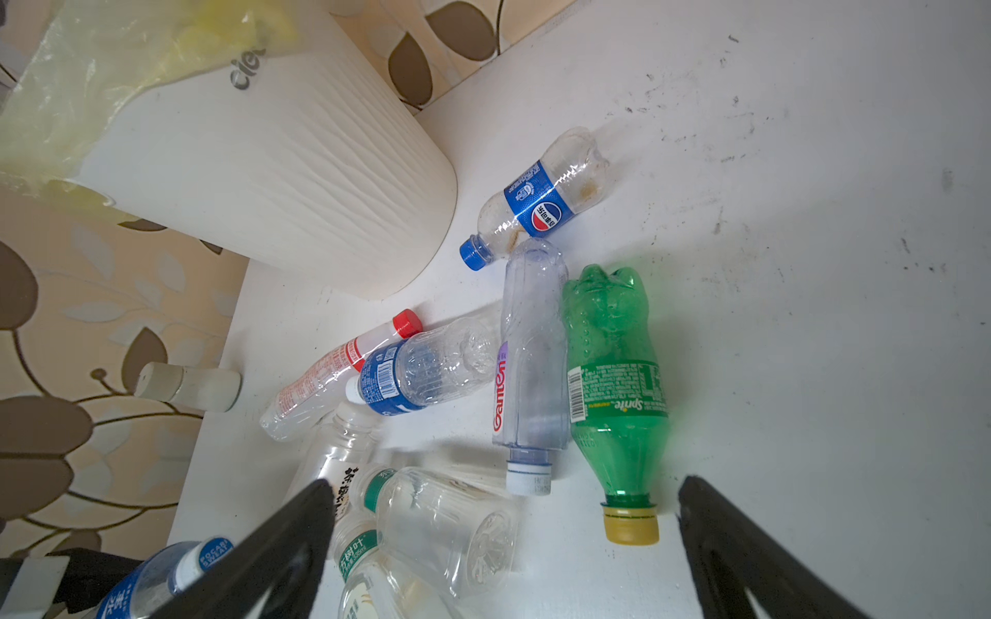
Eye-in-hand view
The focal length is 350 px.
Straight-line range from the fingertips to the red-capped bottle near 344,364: 12.9 in.
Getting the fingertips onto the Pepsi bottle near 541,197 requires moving 1.3 in to the right, 1.1 in up and 9.4 in forward.
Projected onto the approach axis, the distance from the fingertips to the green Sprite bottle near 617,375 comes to 4.1 in.
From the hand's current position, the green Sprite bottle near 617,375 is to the right.
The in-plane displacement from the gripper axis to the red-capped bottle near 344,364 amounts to 6.8 in to the left and 5.4 in down.
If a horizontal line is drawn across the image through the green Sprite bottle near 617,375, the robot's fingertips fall below it.
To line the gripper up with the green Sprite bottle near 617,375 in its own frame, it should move 2.7 in to the right and 1.7 in down.
